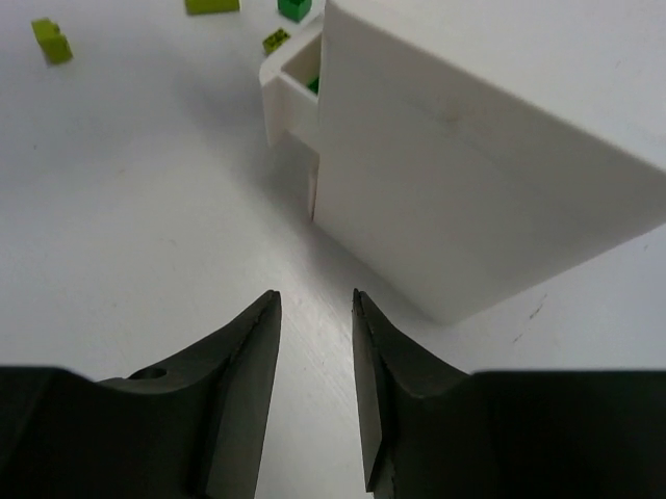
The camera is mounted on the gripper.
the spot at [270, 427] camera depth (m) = 0.35
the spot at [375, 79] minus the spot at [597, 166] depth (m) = 0.05
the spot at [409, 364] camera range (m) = 0.08
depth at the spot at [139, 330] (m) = 0.37
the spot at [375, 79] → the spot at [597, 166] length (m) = 0.11
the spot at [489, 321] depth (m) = 0.40
